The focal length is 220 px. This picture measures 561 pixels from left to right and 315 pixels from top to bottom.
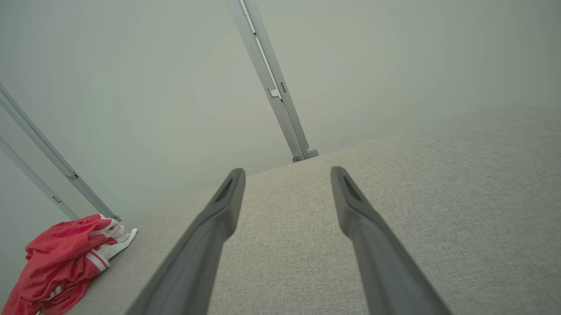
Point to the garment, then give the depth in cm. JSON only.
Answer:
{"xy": [62, 262], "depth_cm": 34.5}

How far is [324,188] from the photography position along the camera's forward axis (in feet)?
1.165

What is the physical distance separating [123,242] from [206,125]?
1.533 ft

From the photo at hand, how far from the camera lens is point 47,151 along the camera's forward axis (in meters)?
0.891

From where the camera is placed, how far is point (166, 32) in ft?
2.214

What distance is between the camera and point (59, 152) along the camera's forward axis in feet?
3.052

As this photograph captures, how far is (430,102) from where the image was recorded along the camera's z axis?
0.689m

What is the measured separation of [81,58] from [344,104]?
0.941 m

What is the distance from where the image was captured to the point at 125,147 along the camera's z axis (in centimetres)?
88.4

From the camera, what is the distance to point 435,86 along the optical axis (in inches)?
26.24

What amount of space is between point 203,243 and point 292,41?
2.310ft

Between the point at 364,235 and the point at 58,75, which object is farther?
the point at 58,75

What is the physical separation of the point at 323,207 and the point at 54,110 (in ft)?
3.741

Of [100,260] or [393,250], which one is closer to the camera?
[393,250]

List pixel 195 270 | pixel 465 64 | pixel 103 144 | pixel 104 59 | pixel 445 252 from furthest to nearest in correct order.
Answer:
pixel 103 144, pixel 104 59, pixel 465 64, pixel 445 252, pixel 195 270

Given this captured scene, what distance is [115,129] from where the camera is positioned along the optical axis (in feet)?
2.791

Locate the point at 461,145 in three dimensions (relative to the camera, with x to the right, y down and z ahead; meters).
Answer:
(0.279, -0.019, 0.327)

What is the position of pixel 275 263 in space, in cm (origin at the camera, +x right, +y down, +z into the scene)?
(-0.7, 13.1, 26.7)
